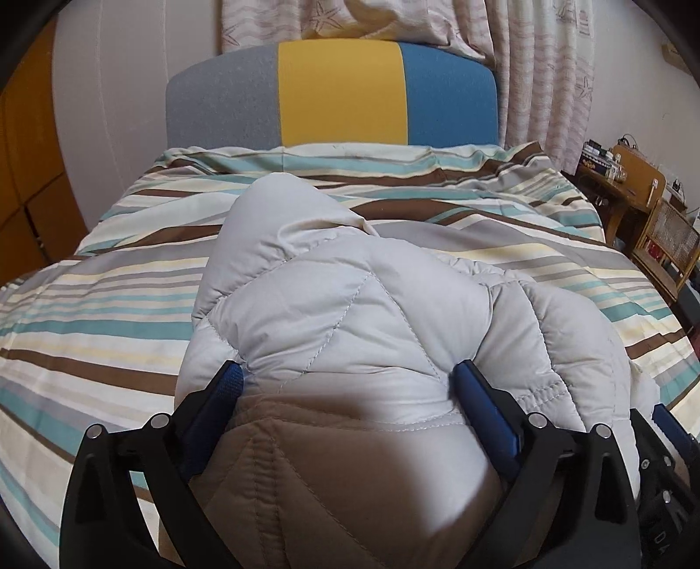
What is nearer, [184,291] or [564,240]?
[184,291]

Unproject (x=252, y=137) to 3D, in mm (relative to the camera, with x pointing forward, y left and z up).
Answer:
(654, 282, 452)

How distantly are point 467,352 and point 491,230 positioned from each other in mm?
217

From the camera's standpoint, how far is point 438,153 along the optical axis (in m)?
0.714

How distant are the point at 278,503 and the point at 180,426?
0.119 ft

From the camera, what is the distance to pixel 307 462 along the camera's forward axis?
0.222ft

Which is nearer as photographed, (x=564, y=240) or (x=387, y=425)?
(x=387, y=425)

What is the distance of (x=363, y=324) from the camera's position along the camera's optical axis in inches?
3.71

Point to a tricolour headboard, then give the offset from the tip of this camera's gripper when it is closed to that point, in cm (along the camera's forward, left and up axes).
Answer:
[341,92], offset (49.6, 2.4, 61.5)

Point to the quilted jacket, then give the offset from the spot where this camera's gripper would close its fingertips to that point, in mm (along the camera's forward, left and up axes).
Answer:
(350, 315), offset (-36, 0, 27)

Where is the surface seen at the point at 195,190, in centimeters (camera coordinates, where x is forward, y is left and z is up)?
(48.5, 33.3, 22.3)

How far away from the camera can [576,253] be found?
10.62 inches

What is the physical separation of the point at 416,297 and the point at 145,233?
437 millimetres

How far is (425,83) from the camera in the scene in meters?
0.639

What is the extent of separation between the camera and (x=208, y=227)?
33.4 cm

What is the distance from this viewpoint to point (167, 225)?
351 millimetres

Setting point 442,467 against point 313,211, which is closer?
point 442,467

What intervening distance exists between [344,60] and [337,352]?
0.856 metres

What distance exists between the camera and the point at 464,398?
0.292 feet
